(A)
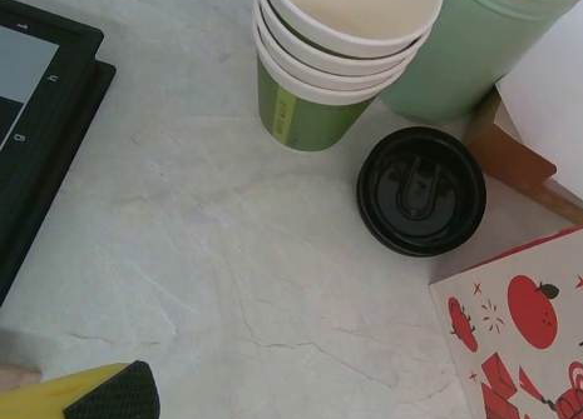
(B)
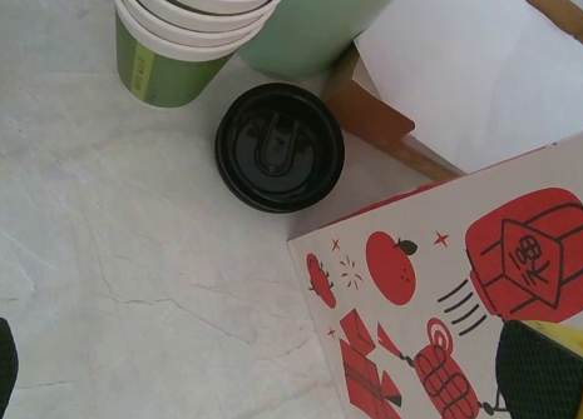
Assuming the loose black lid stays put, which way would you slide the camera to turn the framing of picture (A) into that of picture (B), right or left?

right

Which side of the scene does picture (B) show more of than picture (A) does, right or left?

right

